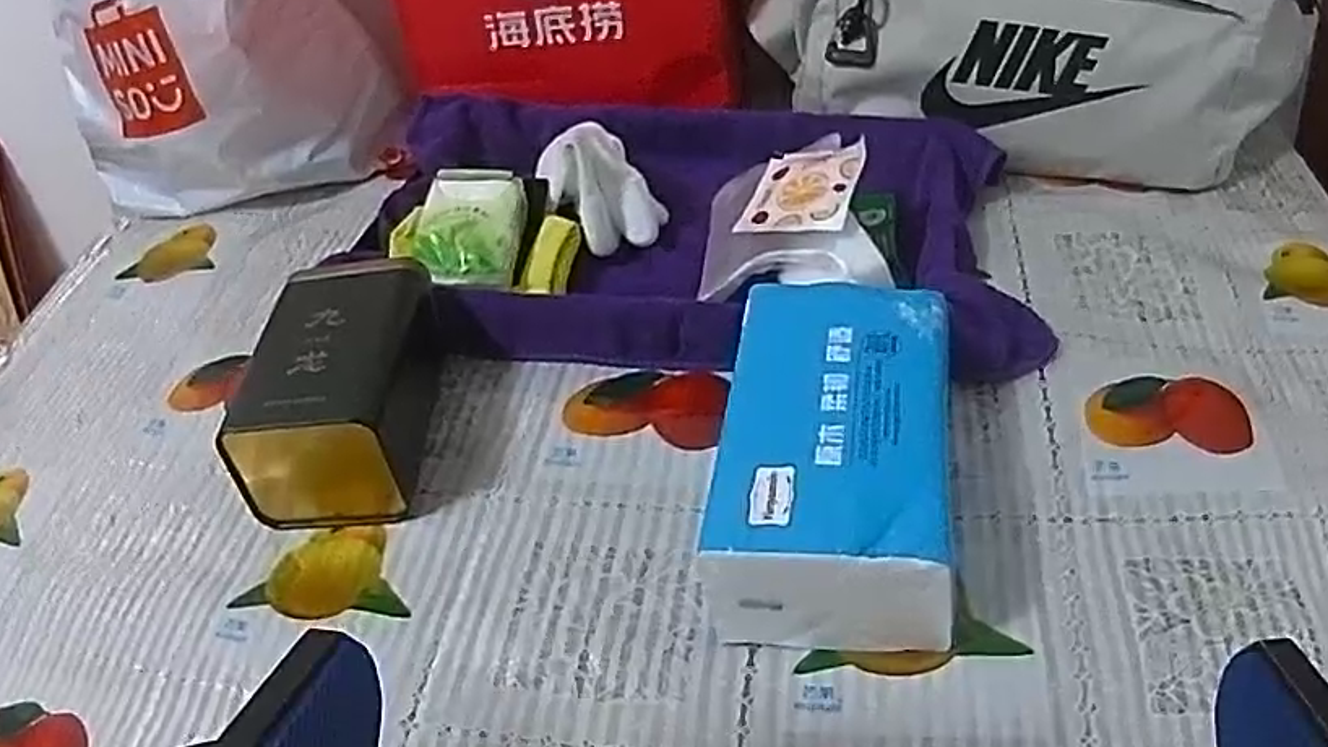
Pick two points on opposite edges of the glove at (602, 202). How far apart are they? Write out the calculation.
True size ≈ 7.5 cm
Opposite edges: (558, 135), (631, 246)
Size in pixels = √((631 − 558)² + (246 − 135)²) = 133 px
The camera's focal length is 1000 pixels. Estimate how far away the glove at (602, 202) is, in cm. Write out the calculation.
Depth = focal length × true size ÷ size in pixels = 1000 × 7.5 ÷ 133 = 56.4 cm
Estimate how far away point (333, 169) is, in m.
0.64
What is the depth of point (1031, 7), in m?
0.58
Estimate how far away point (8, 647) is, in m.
0.35
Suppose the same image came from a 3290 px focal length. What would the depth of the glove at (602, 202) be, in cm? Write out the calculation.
Depth = focal length × true size ÷ size in pixels = 3290 × 7.5 ÷ 133 = 185.5 cm
